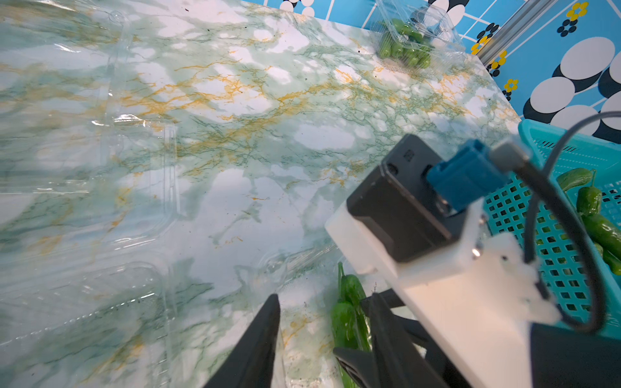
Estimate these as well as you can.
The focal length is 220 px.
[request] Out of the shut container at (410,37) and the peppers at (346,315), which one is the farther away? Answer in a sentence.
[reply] Ranking the shut container at (410,37) and the peppers at (346,315) by depth, the farther comes out as the shut container.
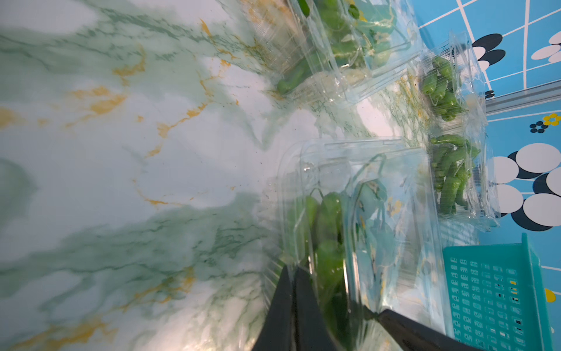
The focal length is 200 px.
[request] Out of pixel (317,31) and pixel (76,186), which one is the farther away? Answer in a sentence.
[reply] Ranking pixel (317,31) and pixel (76,186) by depth, the farther comes out as pixel (317,31).
